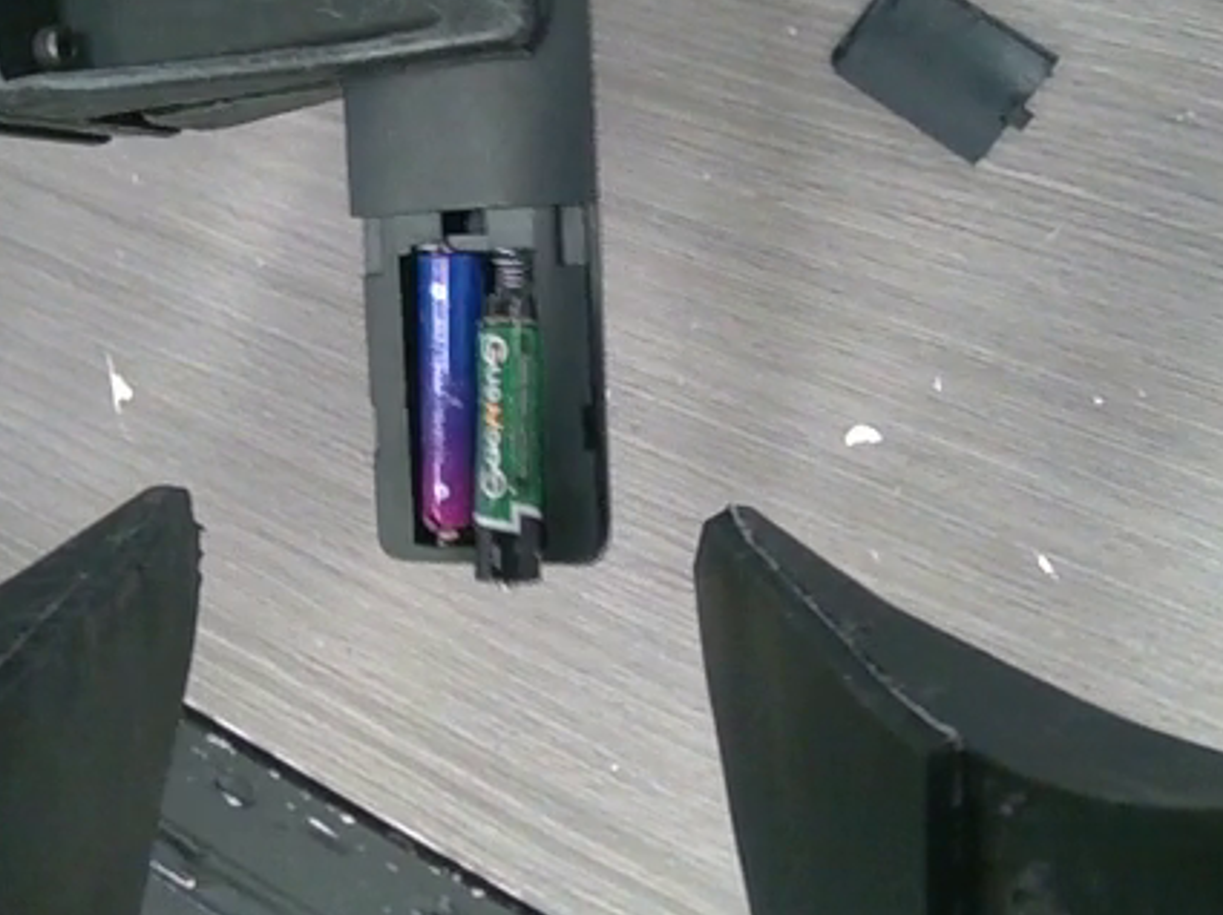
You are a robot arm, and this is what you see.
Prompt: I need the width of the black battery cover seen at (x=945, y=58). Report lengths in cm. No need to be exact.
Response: I'd put it at 4 cm.

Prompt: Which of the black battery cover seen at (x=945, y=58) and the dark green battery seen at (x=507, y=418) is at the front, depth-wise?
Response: The nearer one is the dark green battery.

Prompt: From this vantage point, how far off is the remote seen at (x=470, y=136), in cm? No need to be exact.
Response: It's 18 cm away.

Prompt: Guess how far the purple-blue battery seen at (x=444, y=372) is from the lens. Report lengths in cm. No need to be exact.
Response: Roughly 19 cm.

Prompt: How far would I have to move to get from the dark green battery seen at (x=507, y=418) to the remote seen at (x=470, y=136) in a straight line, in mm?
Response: I'd say 42 mm.

